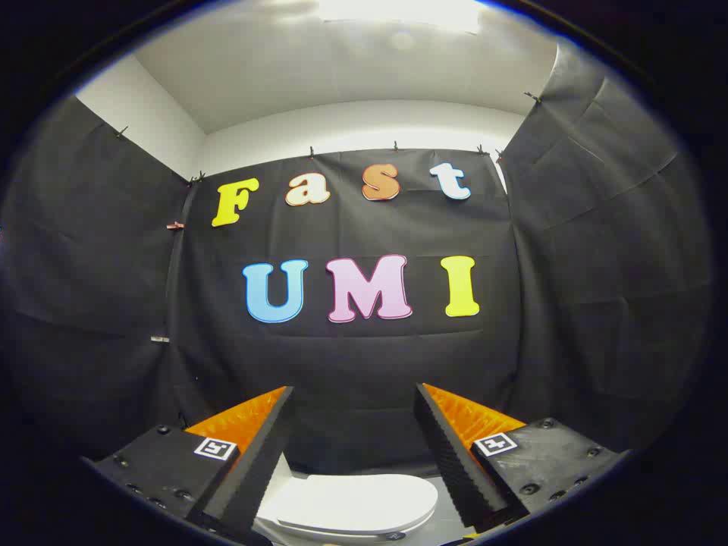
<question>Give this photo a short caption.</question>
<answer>Gripper facing colourful letters on black fabric</answer>
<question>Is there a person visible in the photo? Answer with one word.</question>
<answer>No</answer>
<question>How far does the camera sit from the white wall at (357, 124) in m? A rough figure will do. Answer in a sentence.</question>
<answer>Its depth is about 2.25 metres.</answer>
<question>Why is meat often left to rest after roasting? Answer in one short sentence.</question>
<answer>Resting helps the meat keep its juices when it is cut.</answer>
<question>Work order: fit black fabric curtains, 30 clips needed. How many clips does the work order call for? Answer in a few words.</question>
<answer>30 clips</answer>
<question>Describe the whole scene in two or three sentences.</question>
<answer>A wide fisheye view shows a small space hung with black fabric, with colourful letters spelling "Fast UMI" on the back. Two black and orange gripper fingers with square markers reach in from the bottom. Between them is a white toilet with its lid down, and a bright light shines on the ceiling.</answer>
